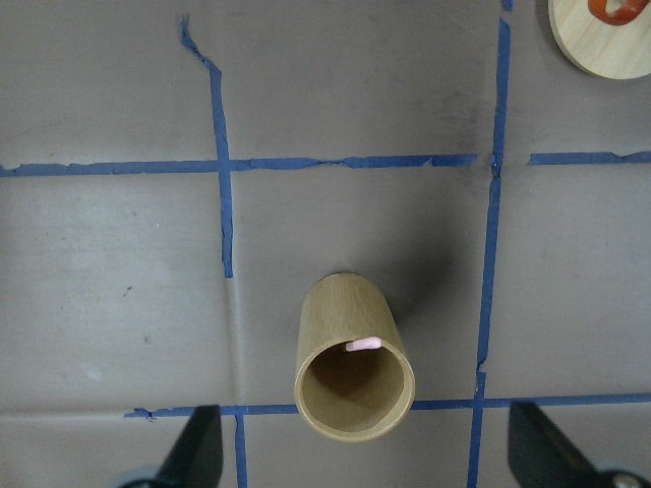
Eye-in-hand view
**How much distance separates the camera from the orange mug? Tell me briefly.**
The depth of the orange mug is 28.2 centimeters.

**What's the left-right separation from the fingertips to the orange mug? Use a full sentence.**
In the left-right direction, the orange mug is displaced from the claw by 16.3 centimeters right.

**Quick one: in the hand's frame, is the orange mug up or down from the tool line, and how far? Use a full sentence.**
Viewed through the wrist-mounted camera, the orange mug is displaced vertically from the gripper's boresight by 18.3 centimeters up.

